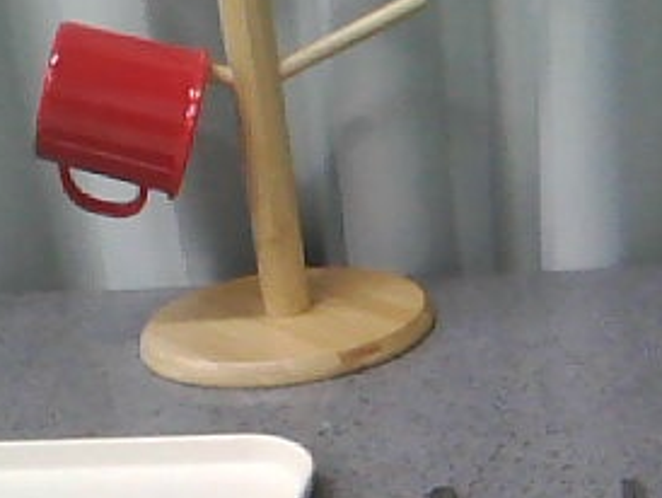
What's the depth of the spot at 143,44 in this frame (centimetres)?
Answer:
~56.7 centimetres.
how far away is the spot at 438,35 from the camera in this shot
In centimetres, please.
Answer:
~66.2 centimetres.
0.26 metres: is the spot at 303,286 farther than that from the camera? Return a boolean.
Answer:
True
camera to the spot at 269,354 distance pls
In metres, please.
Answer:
~0.567 metres.
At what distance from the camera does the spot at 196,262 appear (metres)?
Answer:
~0.719 metres.
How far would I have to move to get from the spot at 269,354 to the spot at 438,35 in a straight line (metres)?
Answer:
~0.212 metres.
